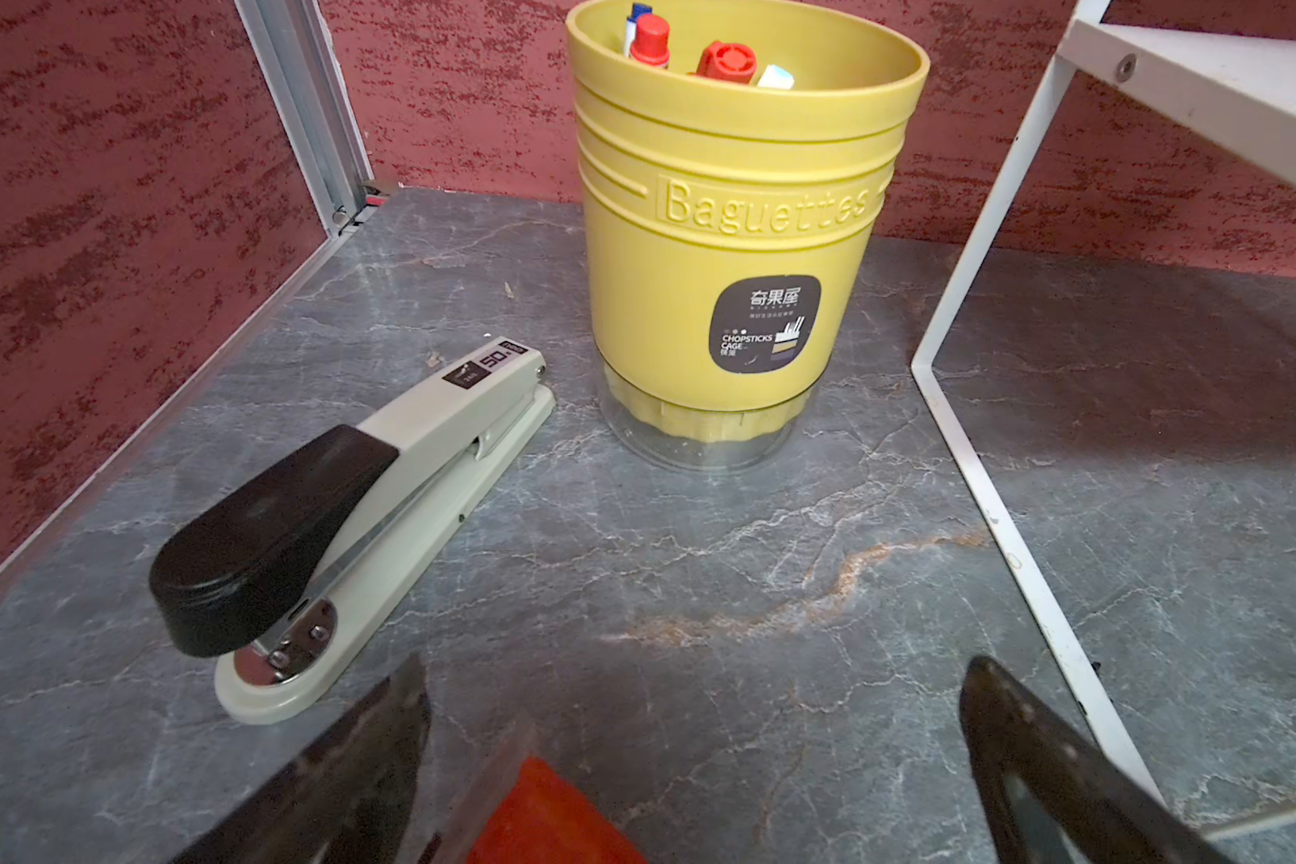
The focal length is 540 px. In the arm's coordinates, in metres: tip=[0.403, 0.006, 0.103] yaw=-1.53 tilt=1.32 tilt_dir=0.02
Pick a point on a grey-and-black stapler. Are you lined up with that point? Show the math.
Grey-and-black stapler: at (279, 581)
Going straight down, the gripper lands at: (669, 821)
Offset right in the picture ≈ -0.113 m
Offset up in the picture ≈ 0.040 m
Picture right, in the arm's axes = (cos(yaw), sin(yaw)) = (cos(-1.53), sin(-1.53)) = (0.041, -0.999)
Picture up, in the arm's axes = (-sin(yaw), cos(yaw)) = (0.999, 0.041)
Move = offset right × picture right + offset up × picture up = -0.113 × (0.041, -0.999) + 0.040 × (0.999, 0.041) = (0.035, 0.115) m
Target = tip + move = (0.403, 0.006) + (0.035, 0.115) = (0.438, 0.121) m
Length of the move = √(0.035² + 0.115²) = 0.120 m
Lined up (within 0.02 m)? 0.120 ≥ 0.02, so no
